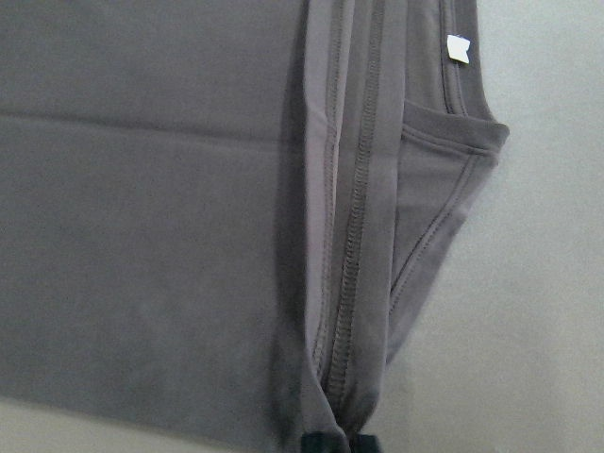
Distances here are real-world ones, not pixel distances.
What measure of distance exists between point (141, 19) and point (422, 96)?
16.3 cm

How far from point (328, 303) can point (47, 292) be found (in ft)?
0.387

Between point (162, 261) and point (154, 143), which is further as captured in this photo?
point (154, 143)

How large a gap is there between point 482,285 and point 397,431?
0.250ft

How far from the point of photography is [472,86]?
9.73 inches

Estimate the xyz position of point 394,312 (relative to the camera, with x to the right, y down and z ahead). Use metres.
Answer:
(0.040, 0.039, 0.192)

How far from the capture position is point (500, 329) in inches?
7.64

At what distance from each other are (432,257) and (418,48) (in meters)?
0.129

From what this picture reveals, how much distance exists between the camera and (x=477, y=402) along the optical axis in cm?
18.1

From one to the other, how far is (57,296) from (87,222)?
0.113 ft

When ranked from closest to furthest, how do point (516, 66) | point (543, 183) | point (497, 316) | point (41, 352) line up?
1. point (41, 352)
2. point (497, 316)
3. point (543, 183)
4. point (516, 66)

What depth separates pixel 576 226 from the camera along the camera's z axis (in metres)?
0.219

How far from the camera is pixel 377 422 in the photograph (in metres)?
0.173

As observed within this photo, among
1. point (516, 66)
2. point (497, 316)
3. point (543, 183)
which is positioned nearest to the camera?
point (497, 316)

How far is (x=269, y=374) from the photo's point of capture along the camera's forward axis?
0.581ft

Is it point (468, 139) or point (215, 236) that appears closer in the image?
point (215, 236)

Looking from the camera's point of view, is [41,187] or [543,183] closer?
[41,187]

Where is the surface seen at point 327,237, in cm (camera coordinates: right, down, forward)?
(1.1, 0.6, 20.2)

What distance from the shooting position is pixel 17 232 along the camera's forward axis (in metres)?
0.189

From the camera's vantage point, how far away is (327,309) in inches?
7.45

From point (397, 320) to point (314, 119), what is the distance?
0.359 ft

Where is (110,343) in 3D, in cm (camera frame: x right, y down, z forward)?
(-7.7, 4.8, 17.6)

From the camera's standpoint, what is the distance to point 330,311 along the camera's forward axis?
0.189 meters
